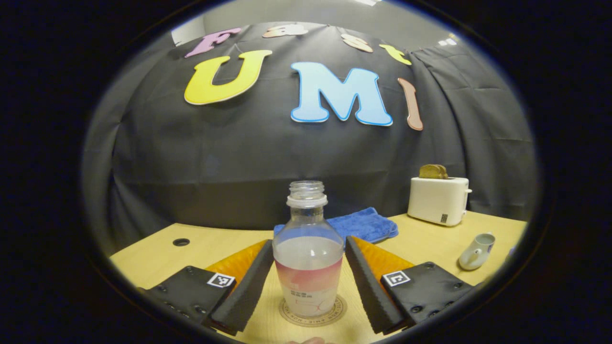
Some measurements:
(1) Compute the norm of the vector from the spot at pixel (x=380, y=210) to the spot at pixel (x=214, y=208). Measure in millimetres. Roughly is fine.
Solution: About 601 millimeters
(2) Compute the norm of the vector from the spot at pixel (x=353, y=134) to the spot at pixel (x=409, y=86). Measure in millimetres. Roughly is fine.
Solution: About 551 millimeters
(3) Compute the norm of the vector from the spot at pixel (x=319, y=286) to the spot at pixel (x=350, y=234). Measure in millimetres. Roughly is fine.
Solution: About 295 millimeters
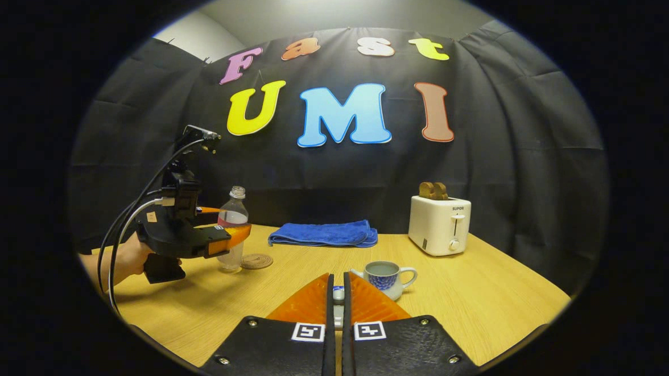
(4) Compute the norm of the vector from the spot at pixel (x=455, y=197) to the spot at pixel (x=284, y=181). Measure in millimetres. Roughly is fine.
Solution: About 690 millimeters
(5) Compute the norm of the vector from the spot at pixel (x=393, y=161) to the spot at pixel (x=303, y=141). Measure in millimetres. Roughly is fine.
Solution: About 352 millimeters
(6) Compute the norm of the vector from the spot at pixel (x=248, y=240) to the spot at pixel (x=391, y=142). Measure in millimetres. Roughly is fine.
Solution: About 642 millimeters
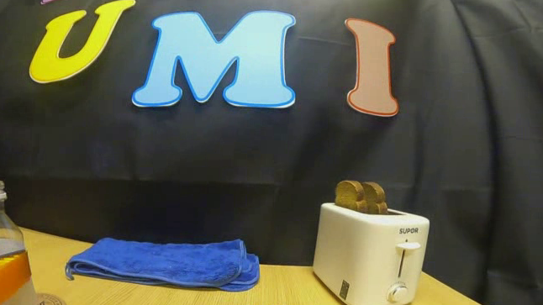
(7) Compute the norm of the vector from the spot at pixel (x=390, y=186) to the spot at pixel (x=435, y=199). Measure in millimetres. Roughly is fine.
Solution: About 148 millimeters
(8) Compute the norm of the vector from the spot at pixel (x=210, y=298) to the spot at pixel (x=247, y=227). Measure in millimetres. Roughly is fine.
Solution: About 215 millimeters
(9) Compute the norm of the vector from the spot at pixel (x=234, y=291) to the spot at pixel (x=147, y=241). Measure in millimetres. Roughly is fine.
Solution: About 264 millimeters
